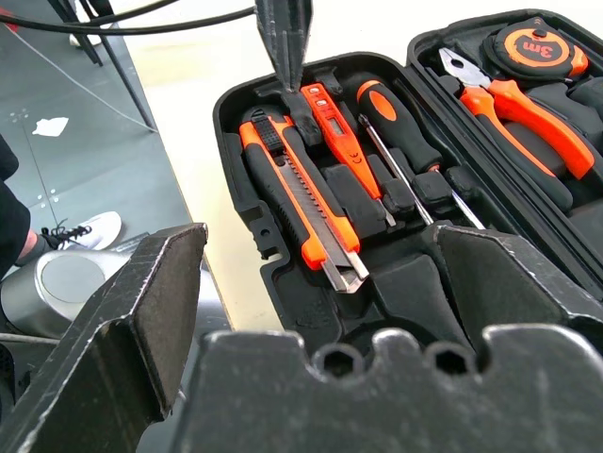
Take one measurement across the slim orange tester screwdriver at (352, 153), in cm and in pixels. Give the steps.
Physical span ≈ 1.6 cm
Opposite edges: (339, 160), (362, 149)
Span in pixels = √((362 − 339)² + (160 − 149)²) = 25 px
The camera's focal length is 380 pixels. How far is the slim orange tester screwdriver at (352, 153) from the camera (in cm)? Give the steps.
Depth = focal length × physical span / span in pixels = 380 × 1.6 / 25 = 24.3 cm
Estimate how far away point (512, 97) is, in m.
0.244
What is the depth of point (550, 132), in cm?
23.3
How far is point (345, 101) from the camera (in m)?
0.269
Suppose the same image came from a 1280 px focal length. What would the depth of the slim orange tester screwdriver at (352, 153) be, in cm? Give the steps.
Depth = focal length × physical span / span in pixels = 1280 × 1.6 / 25 = 81.9 cm
